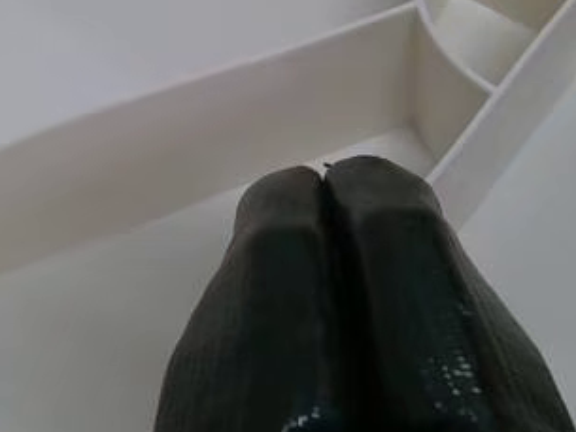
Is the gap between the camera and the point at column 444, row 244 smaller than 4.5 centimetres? No.
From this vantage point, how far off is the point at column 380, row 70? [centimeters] 14.0
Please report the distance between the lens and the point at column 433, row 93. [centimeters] 13.9
